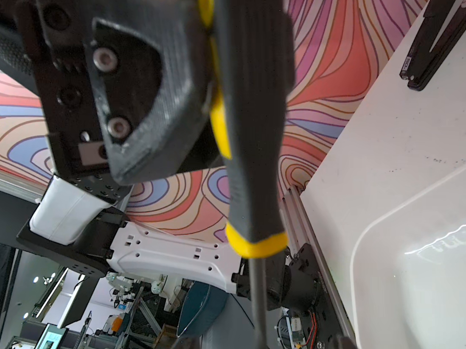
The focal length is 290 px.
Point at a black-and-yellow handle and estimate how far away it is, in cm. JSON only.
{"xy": [244, 15], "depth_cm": 5.9}
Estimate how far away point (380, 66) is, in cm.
65.0
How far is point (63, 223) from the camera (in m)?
0.358
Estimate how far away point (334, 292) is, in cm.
46.1
